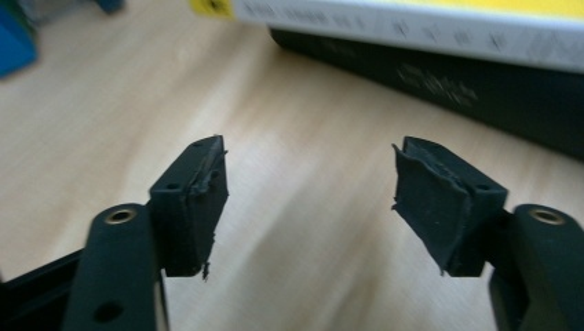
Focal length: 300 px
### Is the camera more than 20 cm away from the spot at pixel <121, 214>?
Nope.

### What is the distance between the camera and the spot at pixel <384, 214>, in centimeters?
Roughly 12.3 cm.

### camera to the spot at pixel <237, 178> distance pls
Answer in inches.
Roughly 5.4 in.

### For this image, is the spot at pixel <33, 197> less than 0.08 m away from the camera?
Nope.

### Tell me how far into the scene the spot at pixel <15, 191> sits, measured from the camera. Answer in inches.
Roughly 5.7 in.

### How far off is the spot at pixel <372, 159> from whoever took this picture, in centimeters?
Roughly 13.5 cm.

